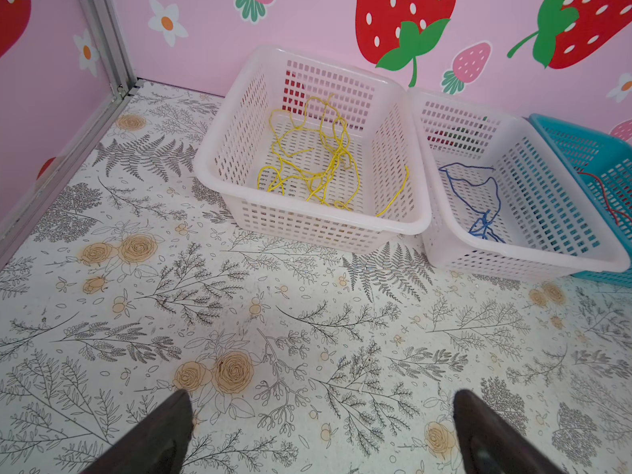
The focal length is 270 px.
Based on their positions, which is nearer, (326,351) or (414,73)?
(326,351)

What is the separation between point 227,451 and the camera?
0.765 ft

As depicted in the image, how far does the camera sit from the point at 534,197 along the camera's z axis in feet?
1.523

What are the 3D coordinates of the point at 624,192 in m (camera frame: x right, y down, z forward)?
(0.672, -0.090, 0.566)

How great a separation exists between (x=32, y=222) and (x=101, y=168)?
102mm

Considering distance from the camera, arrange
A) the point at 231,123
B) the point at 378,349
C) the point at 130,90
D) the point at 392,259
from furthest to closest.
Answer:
the point at 130,90 > the point at 392,259 > the point at 231,123 > the point at 378,349

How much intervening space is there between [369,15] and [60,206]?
1.766ft

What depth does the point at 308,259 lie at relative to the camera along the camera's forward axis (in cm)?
36.7

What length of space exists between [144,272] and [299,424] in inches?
9.11

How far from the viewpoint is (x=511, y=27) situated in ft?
1.609

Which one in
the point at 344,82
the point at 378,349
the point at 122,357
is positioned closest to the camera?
the point at 122,357

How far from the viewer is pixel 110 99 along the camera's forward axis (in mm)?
533

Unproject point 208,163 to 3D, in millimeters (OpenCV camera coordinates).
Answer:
(-111, -70, 287)

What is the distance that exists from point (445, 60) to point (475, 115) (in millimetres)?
115

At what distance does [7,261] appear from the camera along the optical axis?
297 mm

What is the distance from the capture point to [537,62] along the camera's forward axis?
526mm

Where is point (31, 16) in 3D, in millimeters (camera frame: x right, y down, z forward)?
(-367, -267, 377)

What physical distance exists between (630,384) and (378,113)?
0.547m

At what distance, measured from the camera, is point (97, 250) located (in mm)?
320

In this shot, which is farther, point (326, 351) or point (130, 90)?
point (130, 90)

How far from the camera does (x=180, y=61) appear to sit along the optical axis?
539mm

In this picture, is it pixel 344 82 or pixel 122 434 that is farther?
pixel 344 82

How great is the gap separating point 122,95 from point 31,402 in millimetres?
497
